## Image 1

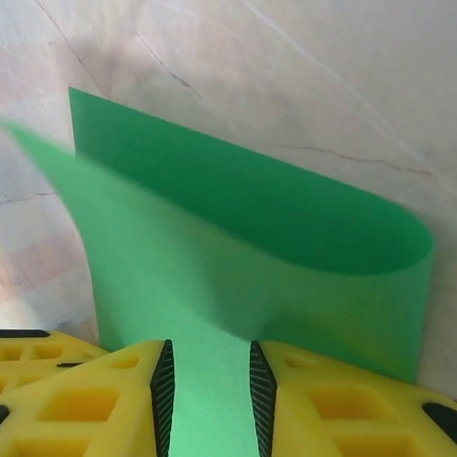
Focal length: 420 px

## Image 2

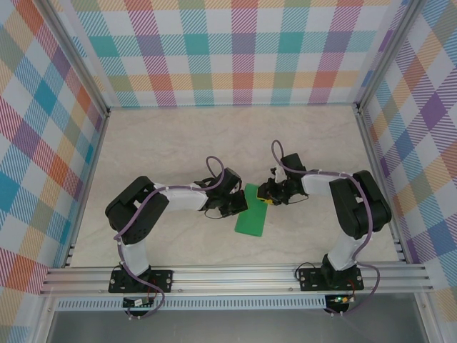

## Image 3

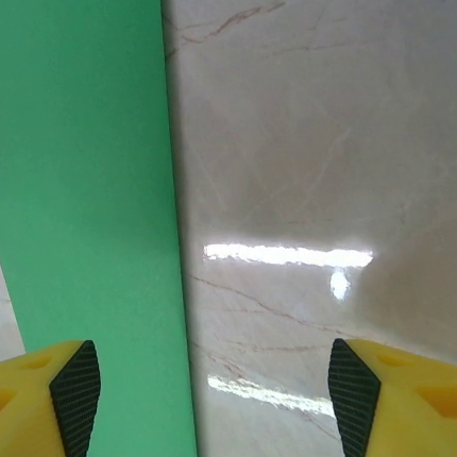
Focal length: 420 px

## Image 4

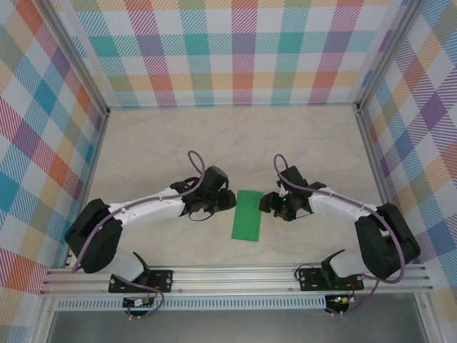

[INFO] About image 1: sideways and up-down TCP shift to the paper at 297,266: 1.5 centimetres to the right; 2.9 centimetres up
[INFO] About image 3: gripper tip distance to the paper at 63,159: 7.8 centimetres
